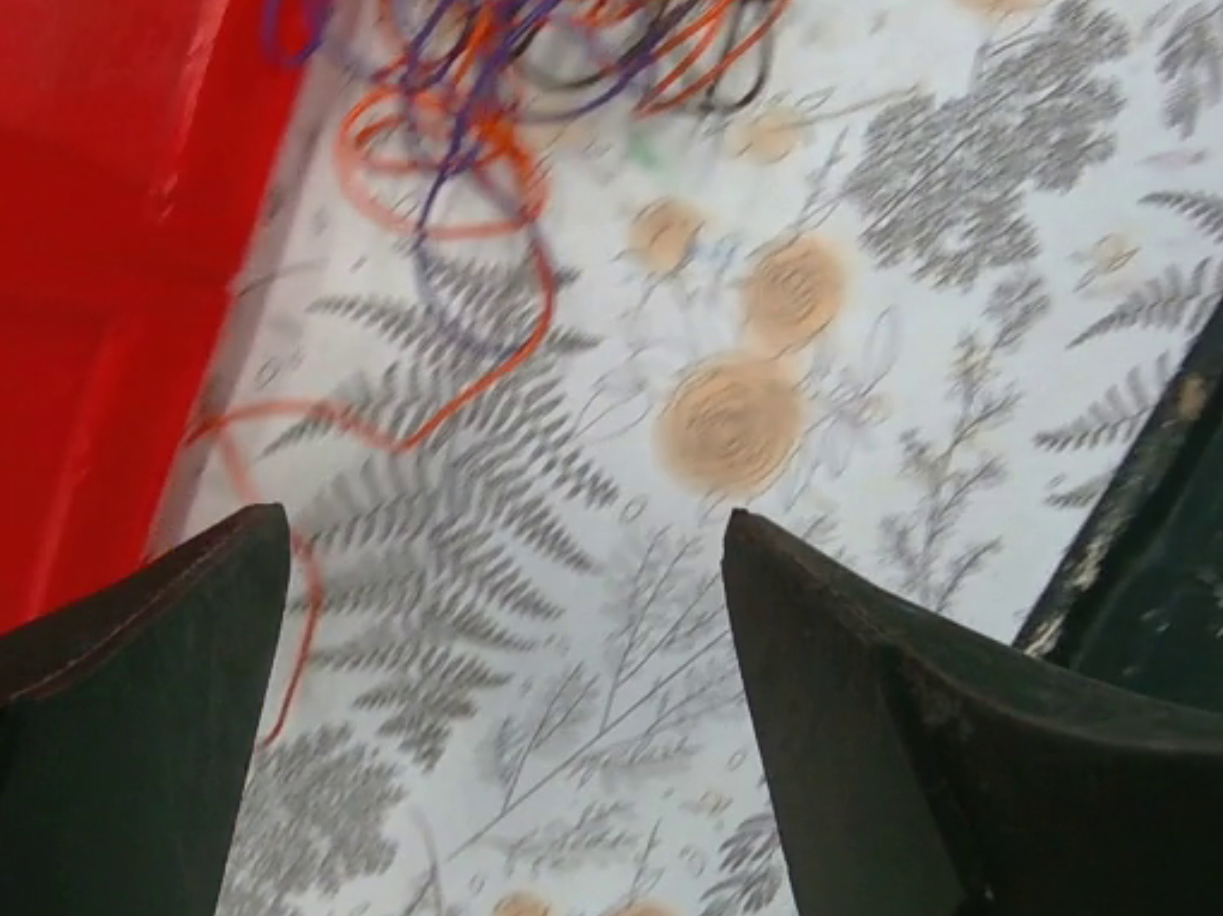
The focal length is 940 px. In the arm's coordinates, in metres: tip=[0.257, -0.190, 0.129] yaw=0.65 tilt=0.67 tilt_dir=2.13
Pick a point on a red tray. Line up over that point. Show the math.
Red tray: at (29, 109)
Going straight down, the gripper lands at: (481, 398)
Error right in the image ≈ -0.112 m
Error up in the image ≈ 0.075 m
Image right, in the arm's axes = (cos(yaw), sin(yaw)) = (cos(0.65), sin(0.65)) = (0.796, 0.605)
Image up, in the arm's axes = (-sin(yaw), cos(yaw)) = (-0.605, 0.796)
Move = error right × image right + error up × image up = -0.112 × (0.796, 0.605) + 0.075 × (-0.605, 0.796) = (-0.135, -0.008) m
Target = tip + move = (0.257, -0.190) + (-0.135, -0.008) = (0.122, -0.198) m
Distance to move = √((-0.135)² + (-0.008)²) = 0.135 m
Lined up already (within 0.02 m)? 0.135 ≥ 0.02, so no
